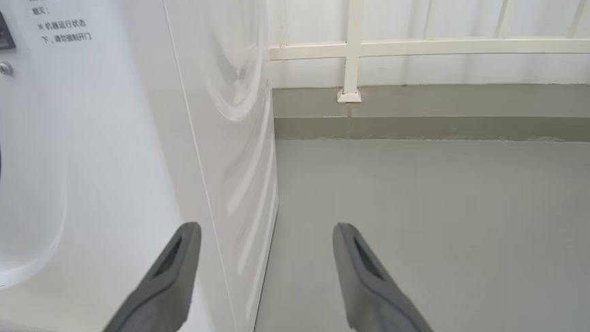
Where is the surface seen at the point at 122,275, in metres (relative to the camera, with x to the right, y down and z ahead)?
(-0.151, 0.095, 0.269)

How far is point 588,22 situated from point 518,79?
0.754 ft

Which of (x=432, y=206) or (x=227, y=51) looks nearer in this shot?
(x=227, y=51)

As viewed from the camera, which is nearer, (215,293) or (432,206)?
(215,293)

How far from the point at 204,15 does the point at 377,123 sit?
2.738 feet

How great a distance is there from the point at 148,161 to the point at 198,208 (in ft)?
0.229

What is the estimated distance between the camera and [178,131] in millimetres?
225

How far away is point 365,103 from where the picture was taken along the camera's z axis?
44.44 inches

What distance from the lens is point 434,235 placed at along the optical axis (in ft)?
2.318

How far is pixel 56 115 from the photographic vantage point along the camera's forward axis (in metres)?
0.192

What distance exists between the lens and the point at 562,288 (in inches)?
23.21

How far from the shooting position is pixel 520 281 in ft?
1.982

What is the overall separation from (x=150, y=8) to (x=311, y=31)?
104.1 cm

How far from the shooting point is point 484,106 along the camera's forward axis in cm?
107.8

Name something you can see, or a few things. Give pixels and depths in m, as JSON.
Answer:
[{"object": "cream rail", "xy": [474, 46], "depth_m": 1.071}, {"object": "smooth grey floor", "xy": [467, 240], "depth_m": 0.695}, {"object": "railing", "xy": [432, 46], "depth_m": 1.087}]

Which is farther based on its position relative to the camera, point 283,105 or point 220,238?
point 283,105

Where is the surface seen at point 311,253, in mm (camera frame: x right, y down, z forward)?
(31, 175, 664)

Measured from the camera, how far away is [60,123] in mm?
194
